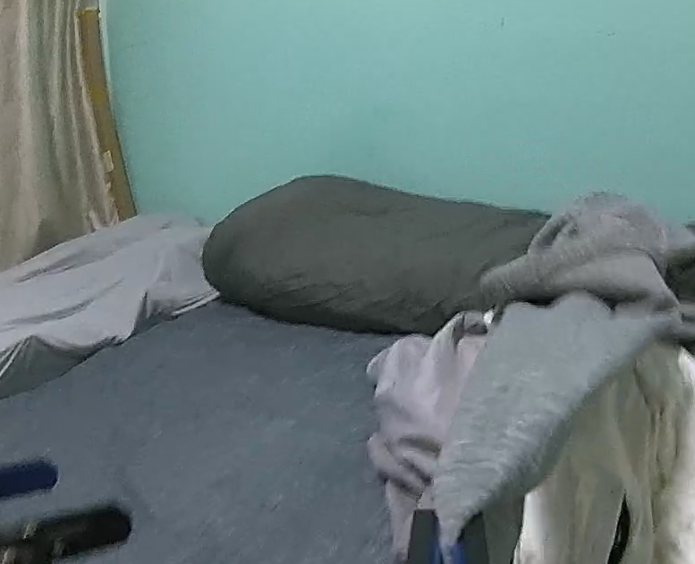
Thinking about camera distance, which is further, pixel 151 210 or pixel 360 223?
pixel 151 210

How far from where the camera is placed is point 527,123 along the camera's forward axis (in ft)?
3.47

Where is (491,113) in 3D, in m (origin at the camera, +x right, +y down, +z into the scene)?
(0.287, -0.365, 1.098)

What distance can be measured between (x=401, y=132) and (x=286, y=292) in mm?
463

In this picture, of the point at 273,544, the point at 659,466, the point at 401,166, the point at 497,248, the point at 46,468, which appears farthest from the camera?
the point at 401,166

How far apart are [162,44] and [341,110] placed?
2.618 feet

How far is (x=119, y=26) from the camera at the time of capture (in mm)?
1779

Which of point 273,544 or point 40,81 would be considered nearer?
point 273,544

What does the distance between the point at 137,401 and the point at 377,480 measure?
1.579 ft

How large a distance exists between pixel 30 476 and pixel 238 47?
1433 millimetres

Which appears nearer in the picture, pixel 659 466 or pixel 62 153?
pixel 659 466

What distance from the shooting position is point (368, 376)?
0.81 metres

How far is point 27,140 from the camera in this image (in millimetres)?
1639

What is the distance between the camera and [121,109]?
1.88m

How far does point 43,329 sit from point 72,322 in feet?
0.33

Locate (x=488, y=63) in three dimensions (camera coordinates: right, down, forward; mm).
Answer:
(275, -472, 1072)

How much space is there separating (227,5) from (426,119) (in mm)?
750

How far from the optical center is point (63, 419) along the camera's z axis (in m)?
0.84

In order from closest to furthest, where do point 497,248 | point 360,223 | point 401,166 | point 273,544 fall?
point 273,544, point 497,248, point 360,223, point 401,166

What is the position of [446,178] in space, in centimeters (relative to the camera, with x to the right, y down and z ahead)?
(21.3, -23.4, 119.9)

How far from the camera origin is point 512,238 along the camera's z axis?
93.9 centimetres

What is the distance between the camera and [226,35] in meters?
1.48

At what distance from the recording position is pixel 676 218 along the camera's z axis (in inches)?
35.99
